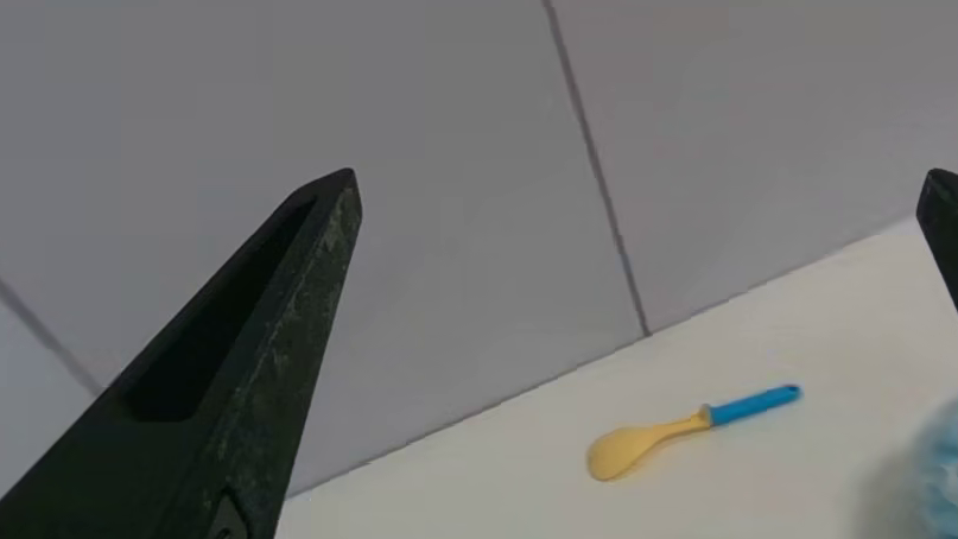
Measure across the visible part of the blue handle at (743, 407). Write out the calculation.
Real size ≈ 7.5 cm
Endpoints: (708, 417), (800, 392)
Apparent size = sqrt((800 - 708)^2 + (417 - 392)^2) = 95 px
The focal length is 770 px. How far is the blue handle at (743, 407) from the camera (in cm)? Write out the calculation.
Depth = focal length * real size / apparent size = 770 * 7.5 / 95 = 60.8 cm
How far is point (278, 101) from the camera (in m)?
0.486
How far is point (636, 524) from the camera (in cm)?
55.6
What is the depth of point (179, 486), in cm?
6.7
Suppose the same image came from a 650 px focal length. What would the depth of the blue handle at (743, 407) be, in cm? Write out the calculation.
Depth = focal length * real size / apparent size = 650 * 7.5 / 95 = 51.3 cm
